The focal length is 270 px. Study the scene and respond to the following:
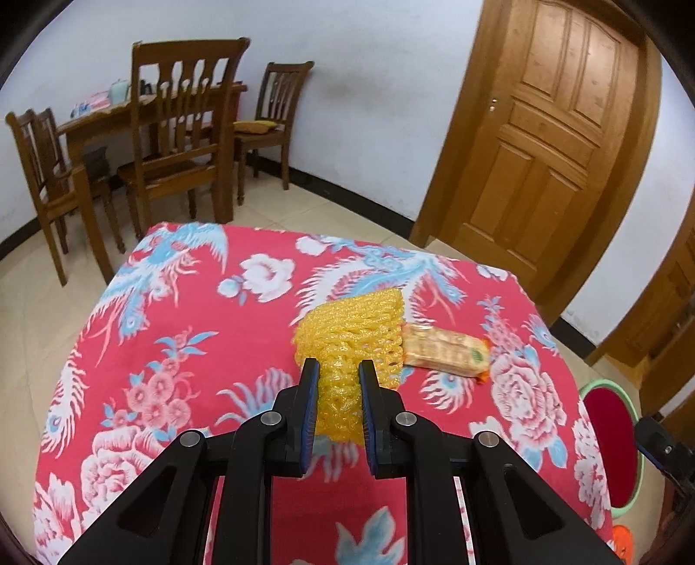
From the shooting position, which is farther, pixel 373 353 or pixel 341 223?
pixel 341 223

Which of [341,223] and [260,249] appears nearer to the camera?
[260,249]

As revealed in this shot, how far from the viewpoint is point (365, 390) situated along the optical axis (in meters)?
0.093

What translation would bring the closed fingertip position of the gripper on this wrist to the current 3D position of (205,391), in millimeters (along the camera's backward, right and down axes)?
(-42, -101, 35)

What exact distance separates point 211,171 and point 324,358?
3.455ft

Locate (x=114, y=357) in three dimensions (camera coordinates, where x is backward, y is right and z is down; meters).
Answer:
(-0.165, -0.195, 0.051)

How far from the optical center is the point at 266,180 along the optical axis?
1805mm

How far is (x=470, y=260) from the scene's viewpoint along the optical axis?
59.14 inches

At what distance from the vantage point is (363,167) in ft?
4.775

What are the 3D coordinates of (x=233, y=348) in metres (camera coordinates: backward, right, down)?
(-0.204, -0.088, 0.042)

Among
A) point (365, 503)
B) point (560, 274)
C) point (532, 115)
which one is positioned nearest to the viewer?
point (365, 503)

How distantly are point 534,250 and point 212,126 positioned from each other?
5.643ft

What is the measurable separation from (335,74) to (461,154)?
879 millimetres

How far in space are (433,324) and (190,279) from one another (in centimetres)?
25.9

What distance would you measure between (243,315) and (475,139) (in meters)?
1.516

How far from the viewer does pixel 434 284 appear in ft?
1.057

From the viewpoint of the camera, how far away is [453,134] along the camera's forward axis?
3.438 ft

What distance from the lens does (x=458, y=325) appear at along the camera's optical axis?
277mm

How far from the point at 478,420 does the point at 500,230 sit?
146.7 centimetres

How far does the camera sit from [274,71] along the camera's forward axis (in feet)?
4.201

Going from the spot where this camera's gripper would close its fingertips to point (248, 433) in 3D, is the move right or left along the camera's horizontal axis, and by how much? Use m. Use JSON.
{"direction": "left", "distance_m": 0.027}

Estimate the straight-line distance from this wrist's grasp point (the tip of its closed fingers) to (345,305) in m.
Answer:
0.035

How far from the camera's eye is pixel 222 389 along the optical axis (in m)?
0.177

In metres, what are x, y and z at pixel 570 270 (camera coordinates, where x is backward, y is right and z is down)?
(-1.027, 1.205, -0.140)

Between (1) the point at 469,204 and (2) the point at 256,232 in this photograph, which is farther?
(1) the point at 469,204

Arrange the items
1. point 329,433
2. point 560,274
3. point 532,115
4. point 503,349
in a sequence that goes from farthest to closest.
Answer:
point 560,274 > point 532,115 > point 503,349 > point 329,433

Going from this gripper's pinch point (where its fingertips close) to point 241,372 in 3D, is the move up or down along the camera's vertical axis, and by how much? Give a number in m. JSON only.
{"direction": "down", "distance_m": 0.023}
